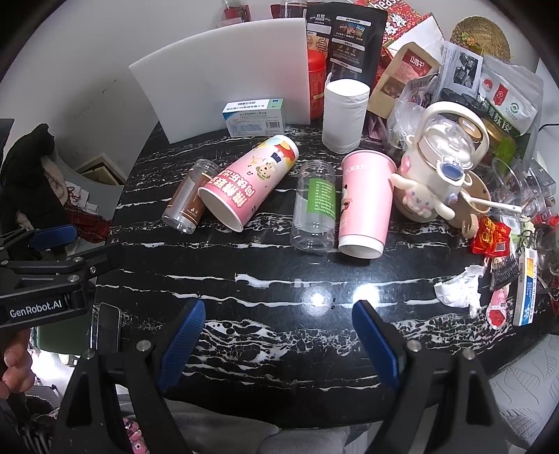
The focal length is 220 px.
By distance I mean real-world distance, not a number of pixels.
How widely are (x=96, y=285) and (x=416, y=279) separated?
0.605 metres

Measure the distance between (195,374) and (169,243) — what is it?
0.225m

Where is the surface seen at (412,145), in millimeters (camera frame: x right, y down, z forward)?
(181, -128, 227)

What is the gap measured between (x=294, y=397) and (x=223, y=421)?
108 millimetres

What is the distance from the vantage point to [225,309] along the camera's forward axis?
0.292 m

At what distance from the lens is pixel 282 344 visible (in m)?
0.264

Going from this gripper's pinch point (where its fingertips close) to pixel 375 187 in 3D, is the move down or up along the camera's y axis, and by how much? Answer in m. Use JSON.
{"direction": "up", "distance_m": 0.107}

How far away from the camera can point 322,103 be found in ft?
1.280

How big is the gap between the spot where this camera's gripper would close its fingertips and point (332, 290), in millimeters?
175

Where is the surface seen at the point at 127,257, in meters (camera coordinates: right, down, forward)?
(-0.297, 0.033, 0.348)

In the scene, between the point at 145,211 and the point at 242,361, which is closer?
the point at 242,361

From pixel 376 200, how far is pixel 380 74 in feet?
0.845

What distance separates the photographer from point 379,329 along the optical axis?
8.3 centimetres

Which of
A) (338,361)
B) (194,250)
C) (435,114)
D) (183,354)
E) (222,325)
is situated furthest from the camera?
(194,250)

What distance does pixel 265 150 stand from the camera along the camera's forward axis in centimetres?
30.7

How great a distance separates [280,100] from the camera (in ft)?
1.182

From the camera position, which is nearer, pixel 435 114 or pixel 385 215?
pixel 435 114

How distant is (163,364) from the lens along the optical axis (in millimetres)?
64

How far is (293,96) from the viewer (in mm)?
355

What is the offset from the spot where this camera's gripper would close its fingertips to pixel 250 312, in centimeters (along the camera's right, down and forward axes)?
(-3.9, 6.3, 15.7)

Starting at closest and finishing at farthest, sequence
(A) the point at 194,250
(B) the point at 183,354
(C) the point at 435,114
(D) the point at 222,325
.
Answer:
(B) the point at 183,354
(C) the point at 435,114
(D) the point at 222,325
(A) the point at 194,250

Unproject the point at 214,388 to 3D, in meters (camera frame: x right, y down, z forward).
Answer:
(-0.091, 0.211, 0.246)

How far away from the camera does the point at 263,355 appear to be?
0.855ft

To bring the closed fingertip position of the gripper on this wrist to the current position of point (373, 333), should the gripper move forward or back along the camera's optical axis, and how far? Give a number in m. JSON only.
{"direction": "back", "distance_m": 0.044}

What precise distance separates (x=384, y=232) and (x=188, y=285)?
0.294 m

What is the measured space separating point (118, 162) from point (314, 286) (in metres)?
1.059

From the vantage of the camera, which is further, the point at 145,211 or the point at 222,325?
the point at 145,211
